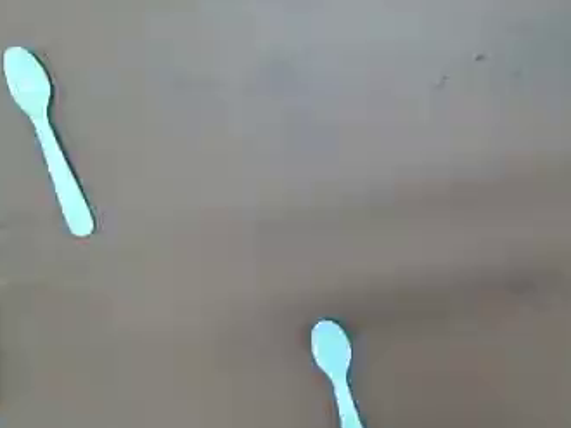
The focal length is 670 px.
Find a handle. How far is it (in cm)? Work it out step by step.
Pixel: (68, 191)
Edge pixels: (39, 118), (86, 235)
Size in pixels = √((86 − 39)² + (235 − 118)²) = 126 px
Physical size ≈ 10.3 cm
Depth = focal length × physical size / size in pixels = 670 × 10.3 / 126 = 54.8 cm
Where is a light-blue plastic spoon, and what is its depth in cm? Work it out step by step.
Pixel: (25, 75)
Edge pixels: (13, 46), (92, 231)
Size in pixels = √((92 − 13)² + (231 − 46)²) = 201 px
Physical size ≈ 15.9 cm
Depth = focal length × physical size / size in pixels = 670 × 15.9 / 201 = 53.0 cm
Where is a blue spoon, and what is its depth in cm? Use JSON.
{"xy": [329, 338], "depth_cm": 58.3}
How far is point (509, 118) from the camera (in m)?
0.53
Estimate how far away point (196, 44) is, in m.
0.53
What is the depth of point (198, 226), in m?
0.56
